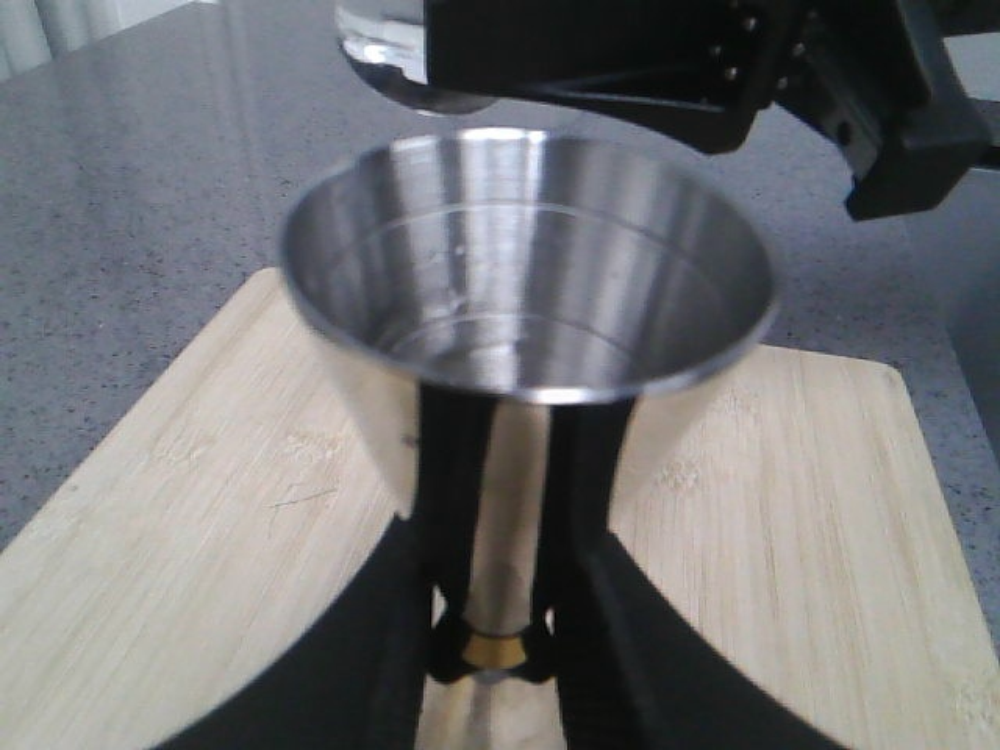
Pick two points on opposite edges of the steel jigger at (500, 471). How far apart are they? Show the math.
Real span ≈ 7.2 cm
Edge pixels: (500, 128), (500, 677)
Span in pixels = 677 - 128 = 549 px
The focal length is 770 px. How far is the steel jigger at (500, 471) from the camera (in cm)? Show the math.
Depth = focal length × real span / span in pixels = 770 × 7.2 / 549 = 10.1 cm
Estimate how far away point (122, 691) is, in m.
0.190
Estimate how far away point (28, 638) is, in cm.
19.9
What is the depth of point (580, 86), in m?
0.164
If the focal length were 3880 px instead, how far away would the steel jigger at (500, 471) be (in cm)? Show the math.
Depth = focal length × real span / span in pixels = 3880 × 7.2 / 549 = 50.9 cm
